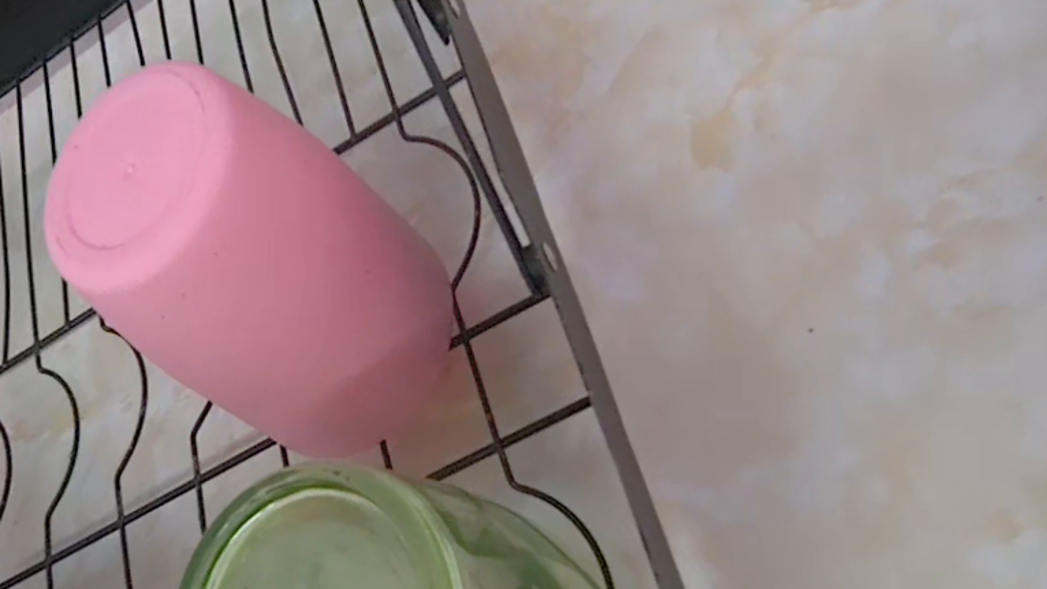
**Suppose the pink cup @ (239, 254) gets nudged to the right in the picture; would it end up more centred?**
yes

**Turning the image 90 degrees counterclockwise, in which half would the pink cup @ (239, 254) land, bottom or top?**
bottom

